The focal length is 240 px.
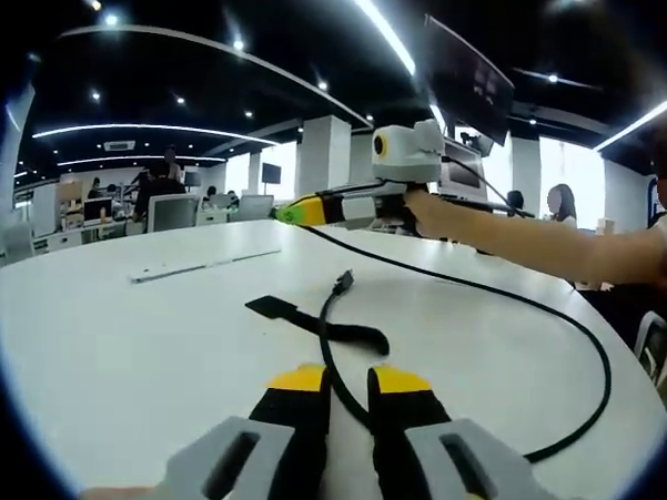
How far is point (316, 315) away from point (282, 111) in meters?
4.658

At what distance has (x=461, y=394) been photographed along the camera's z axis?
10.3 centimetres

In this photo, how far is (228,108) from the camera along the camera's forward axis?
344.5 centimetres

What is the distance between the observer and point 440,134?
8.11 inches

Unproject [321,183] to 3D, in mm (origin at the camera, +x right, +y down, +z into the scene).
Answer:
(-226, -1205, 4139)

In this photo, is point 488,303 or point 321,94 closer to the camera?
point 488,303

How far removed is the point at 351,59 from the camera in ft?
7.483

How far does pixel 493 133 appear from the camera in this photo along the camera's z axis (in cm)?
73.3

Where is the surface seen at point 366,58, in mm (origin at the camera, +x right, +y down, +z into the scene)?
(390, -2447, 2226)

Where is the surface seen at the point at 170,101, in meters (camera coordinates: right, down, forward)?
(-2.825, -2.542, 2.672)

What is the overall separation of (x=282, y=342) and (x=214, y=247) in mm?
381

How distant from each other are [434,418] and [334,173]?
14.241ft

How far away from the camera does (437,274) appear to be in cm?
32.8

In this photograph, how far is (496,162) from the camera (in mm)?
3378

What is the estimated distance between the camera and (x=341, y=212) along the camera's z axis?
0.754 feet

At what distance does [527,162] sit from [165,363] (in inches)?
200.41

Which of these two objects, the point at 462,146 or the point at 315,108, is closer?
the point at 462,146

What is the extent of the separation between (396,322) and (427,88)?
0.752 metres

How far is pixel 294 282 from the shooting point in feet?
0.946

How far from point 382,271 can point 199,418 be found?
1.024 ft

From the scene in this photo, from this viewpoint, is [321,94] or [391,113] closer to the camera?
[321,94]

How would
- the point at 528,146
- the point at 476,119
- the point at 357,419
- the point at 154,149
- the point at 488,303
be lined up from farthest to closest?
the point at 154,149
the point at 528,146
the point at 476,119
the point at 488,303
the point at 357,419

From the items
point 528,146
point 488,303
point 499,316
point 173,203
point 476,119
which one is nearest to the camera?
point 499,316
